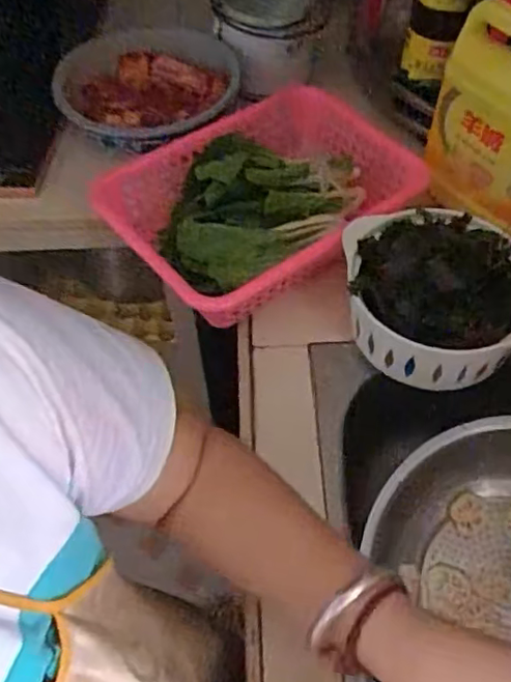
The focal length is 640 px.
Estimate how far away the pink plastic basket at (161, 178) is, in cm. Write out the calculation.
Edge pixels: (147, 265), (370, 122)
Actual size ≈ 28.2 cm
Size in pixels = √((370 - 147)² + (265 - 122)²) = 265 px
Distance from the camera = focal length × actual size / size in pixels = 640 × 28.2 / 265 = 68.1 cm
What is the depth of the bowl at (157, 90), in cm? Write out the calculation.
Edge pixels: (51, 87), (240, 87)
Actual size ≈ 22.9 cm
Size in pixels = 240 - 51 = 189 px
Distance from the camera = focal length × actual size / size in pixels = 640 × 22.9 / 189 = 77.5 cm
